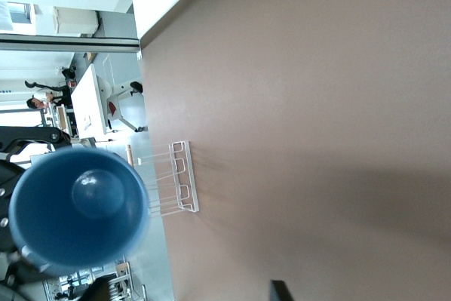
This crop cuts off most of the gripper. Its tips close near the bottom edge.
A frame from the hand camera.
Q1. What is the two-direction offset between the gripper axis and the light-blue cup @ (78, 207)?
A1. Left by 96 mm, then up by 31 mm

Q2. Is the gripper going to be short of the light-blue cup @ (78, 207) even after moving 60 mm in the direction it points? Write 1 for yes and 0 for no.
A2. 1

